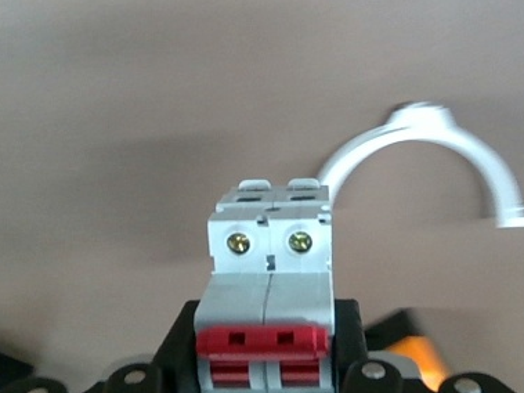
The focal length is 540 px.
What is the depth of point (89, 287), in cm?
35.2
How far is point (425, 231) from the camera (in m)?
0.344
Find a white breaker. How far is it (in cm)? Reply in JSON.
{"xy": [266, 310], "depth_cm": 13.8}
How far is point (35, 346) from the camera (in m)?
0.364
